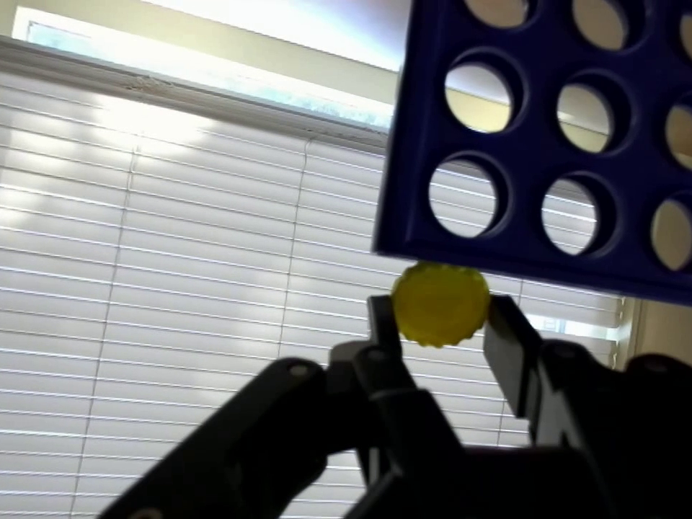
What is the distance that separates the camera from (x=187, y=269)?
1.993 feet

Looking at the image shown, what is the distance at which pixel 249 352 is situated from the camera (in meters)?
0.63

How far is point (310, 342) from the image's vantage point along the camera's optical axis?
2.124 ft

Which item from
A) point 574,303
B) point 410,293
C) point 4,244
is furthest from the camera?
point 574,303

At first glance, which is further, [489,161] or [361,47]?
[361,47]

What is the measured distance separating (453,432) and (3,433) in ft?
2.03

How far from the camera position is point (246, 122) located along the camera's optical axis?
625 millimetres

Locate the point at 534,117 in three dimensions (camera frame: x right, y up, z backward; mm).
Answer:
(57, 43, -161)

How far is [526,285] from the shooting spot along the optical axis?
729mm

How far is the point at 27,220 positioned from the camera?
1.847 feet

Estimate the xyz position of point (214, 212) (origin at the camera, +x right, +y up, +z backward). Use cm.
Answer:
(-15.3, 5.5, -61.6)

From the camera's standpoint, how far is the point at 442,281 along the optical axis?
0.520ft

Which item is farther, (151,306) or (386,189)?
(151,306)

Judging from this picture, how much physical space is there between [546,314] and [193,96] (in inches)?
21.31

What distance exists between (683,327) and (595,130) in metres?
0.32

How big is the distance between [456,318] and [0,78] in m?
0.60

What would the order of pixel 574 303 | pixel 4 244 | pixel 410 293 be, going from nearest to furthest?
pixel 410 293
pixel 4 244
pixel 574 303

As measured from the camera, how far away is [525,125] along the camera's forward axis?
6.32 inches

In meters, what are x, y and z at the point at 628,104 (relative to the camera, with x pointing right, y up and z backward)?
(0.088, 0.048, -0.165)

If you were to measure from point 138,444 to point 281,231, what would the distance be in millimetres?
291

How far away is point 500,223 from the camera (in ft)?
0.52

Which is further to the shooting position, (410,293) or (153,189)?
(153,189)
